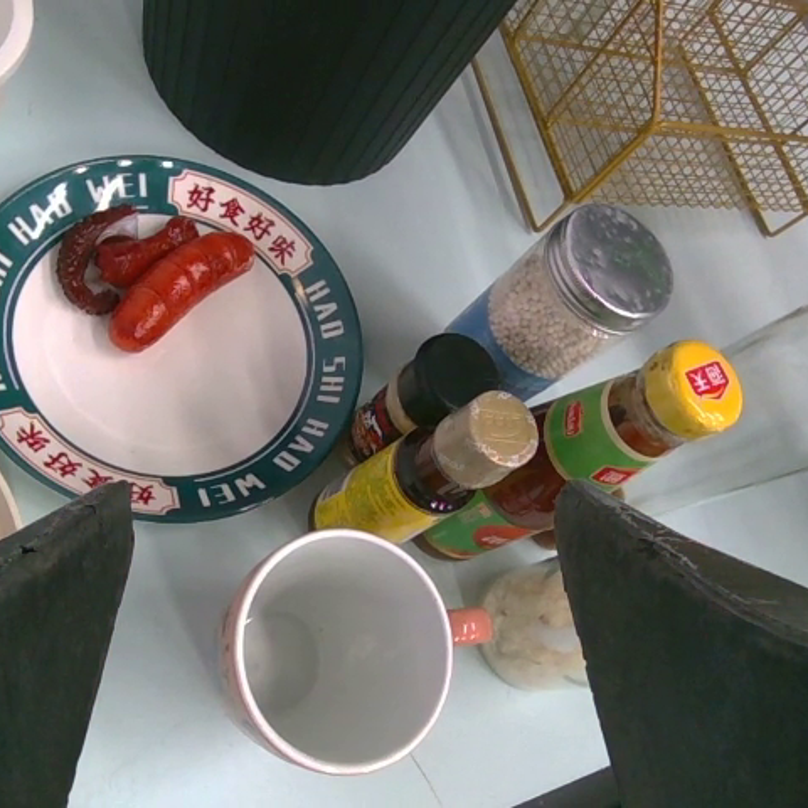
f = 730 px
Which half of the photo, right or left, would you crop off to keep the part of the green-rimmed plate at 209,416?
Right
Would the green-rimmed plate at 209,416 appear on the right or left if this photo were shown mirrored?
Right
